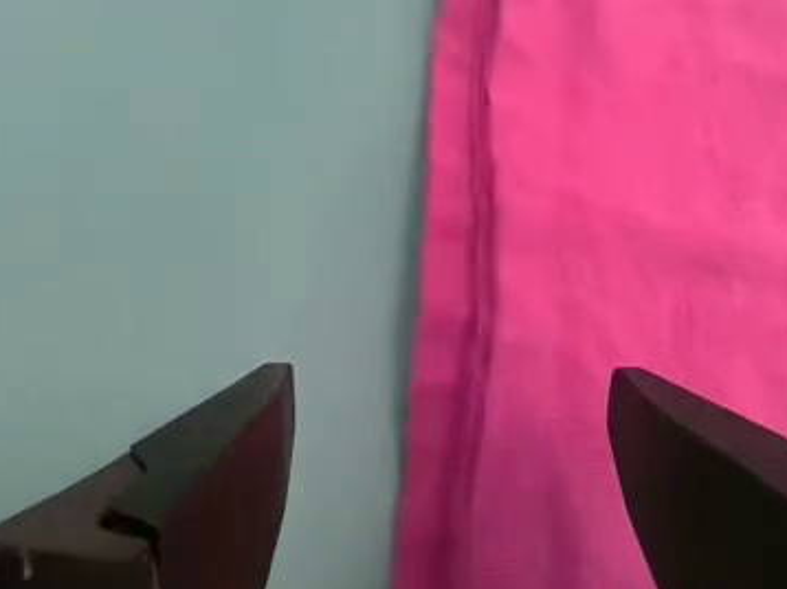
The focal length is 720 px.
Input: Determine the displacement, expressed in the gripper frame, that brings the fingertips to the cloth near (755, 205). (Unit: centimeters) Return JSON. Use signs: + is left and up and forward.
Output: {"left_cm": -8.8, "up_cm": 0.7, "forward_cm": 8.8}
